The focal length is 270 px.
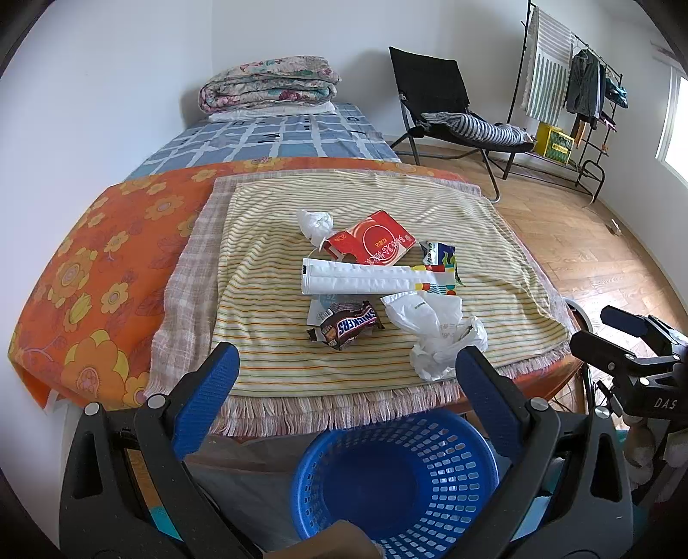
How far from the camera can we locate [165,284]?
0.337 meters

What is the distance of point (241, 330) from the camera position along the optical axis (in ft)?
0.937

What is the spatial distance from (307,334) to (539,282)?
0.417 meters

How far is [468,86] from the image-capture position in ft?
4.861

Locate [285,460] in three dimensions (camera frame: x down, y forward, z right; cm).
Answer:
(38.2, 42.8, -12.1)

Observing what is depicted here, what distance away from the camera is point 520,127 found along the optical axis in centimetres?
162.0

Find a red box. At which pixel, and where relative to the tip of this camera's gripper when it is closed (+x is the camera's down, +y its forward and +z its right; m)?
[374, 243], offset (-0.074, 0.237, 0.042)

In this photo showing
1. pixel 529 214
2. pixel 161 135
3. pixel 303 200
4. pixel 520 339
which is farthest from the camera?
pixel 529 214

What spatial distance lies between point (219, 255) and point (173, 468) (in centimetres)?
36.6

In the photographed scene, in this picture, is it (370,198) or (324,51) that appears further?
(324,51)

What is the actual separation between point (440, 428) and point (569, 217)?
6.315 feet

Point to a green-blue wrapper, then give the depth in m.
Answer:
(439, 254), 0.390 m

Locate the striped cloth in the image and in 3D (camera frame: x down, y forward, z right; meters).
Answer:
[267,301], at (0.037, 0.320, -0.097)

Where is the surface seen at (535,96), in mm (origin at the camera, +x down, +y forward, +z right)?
(-1281, 1234, 1394)

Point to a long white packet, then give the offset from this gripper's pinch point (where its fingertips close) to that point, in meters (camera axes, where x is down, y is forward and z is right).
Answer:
(366, 282), offset (-0.023, 0.175, 0.024)

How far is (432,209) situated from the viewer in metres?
0.517

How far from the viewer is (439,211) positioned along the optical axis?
51.8 centimetres

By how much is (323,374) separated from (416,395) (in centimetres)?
10.3

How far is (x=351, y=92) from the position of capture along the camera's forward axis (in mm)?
1569

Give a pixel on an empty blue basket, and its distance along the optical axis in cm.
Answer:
(396, 477), 39.7 cm

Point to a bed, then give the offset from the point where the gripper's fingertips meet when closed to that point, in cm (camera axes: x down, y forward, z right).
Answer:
(275,138), offset (-53.8, 75.5, -26.0)

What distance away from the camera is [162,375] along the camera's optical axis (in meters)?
0.234

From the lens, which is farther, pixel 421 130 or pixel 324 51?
pixel 324 51
